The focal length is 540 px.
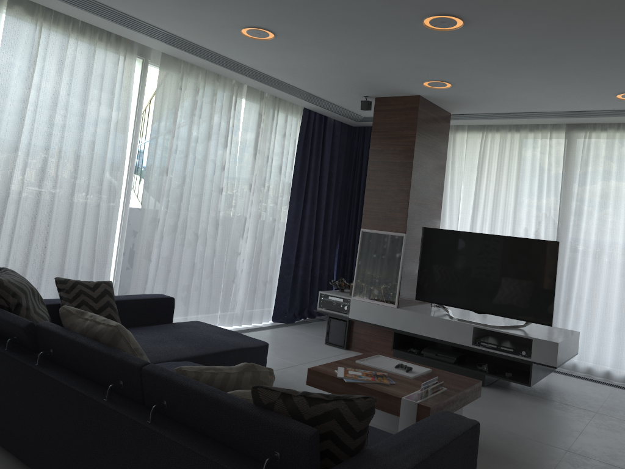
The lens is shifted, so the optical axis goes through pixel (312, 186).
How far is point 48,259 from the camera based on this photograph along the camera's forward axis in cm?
418

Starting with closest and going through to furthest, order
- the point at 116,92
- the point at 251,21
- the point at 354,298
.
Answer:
the point at 251,21 → the point at 116,92 → the point at 354,298

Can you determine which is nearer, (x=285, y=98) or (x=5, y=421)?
(x=5, y=421)

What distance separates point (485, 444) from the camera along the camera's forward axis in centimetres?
328

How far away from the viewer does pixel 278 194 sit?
6132 millimetres

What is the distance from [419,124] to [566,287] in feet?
7.59

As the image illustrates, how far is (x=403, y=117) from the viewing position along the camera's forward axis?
530cm

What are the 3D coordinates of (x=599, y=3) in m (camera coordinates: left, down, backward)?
(-1.53, -0.97, -2.87)

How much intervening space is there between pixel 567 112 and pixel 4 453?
5.12 metres

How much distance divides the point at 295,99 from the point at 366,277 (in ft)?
7.03

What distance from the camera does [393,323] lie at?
504cm

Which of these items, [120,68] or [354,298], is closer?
[120,68]

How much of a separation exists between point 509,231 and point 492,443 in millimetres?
3165

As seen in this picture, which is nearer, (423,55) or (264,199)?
(423,55)

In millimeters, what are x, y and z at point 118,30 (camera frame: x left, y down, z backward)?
(1534, -1235, -4267)

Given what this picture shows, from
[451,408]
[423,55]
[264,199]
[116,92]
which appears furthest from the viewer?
[264,199]

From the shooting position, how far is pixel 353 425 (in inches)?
68.1

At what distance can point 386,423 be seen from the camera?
3362mm

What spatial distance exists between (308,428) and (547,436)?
8.61ft

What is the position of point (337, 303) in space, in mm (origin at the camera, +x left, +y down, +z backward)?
(-252, 1192, -5504)

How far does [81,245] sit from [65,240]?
16cm

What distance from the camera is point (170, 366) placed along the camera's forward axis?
10.2 ft

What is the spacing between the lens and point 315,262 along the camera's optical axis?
22.3 feet
